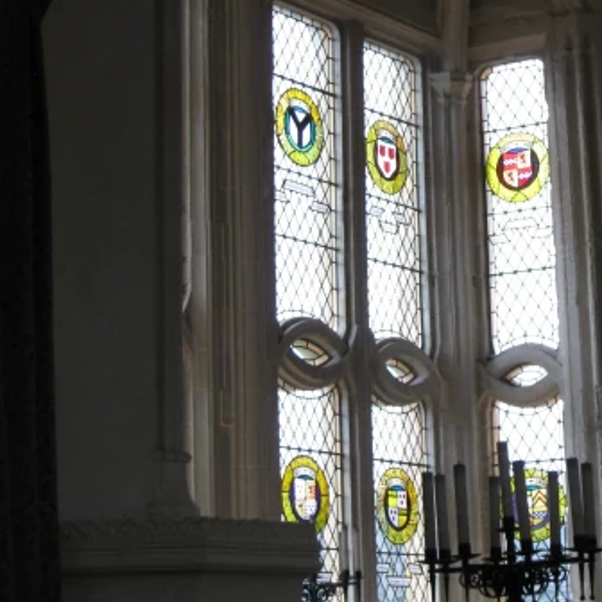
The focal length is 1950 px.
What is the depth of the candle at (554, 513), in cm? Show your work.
Endpoints: (553, 471), (556, 556)
Actual size ≈ 31.4 cm
Size in the image = √((556 - 553)² + (556 - 471)²) = 85 px
Depth = focal length × actual size / size in the image = 1950 × 31.4 / 85 = 720.4 cm
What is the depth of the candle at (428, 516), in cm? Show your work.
Endpoints: (427, 471), (431, 562)
Actual size ≈ 34.1 cm
Size in the image = √((431 - 427)² + (562 - 471)²) = 91 px
Depth = focal length × actual size / size in the image = 1950 × 34.1 / 91 = 730.7 cm
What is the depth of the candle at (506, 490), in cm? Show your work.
Endpoints: (501, 440), (508, 525)
Actual size ≈ 32.2 cm
Size in the image = √((508 - 501)² + (525 - 440)²) = 85 px
Depth = focal length × actual size / size in the image = 1950 × 32.2 / 85 = 738.7 cm
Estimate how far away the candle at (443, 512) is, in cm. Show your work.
Endpoints: (439, 474), (445, 562)
Actual size ≈ 33.4 cm
Size in the image = √((445 - 439)² + (562 - 474)²) = 88 px
Depth = focal length × actual size / size in the image = 1950 × 33.4 / 88 = 740.1 cm
